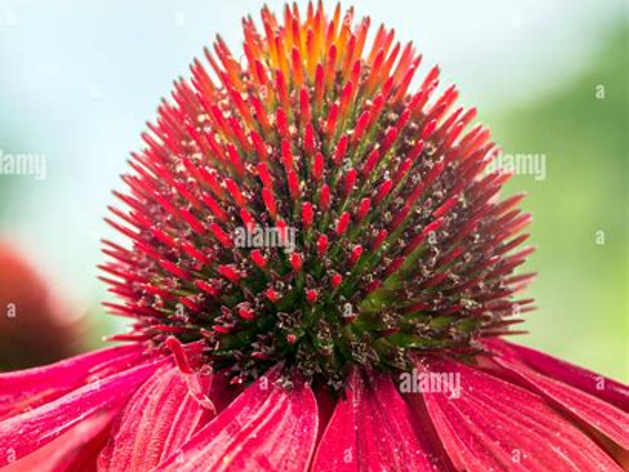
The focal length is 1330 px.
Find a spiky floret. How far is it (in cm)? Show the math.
Pixel: (317, 209)
Opposite edges: (117, 194), (523, 228)
Span in pixels = √((523 − 117)² + (228 − 194)²) = 407 px
True span ≈ 3.7 cm
Depth = focal length × true span / span in pixels = 1330 × 3.7 / 407 = 12.1 cm
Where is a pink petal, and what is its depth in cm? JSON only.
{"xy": [239, 455], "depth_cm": 10.5}
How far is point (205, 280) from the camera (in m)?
0.119
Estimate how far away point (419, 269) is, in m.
0.119
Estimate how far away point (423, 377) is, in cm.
11.6
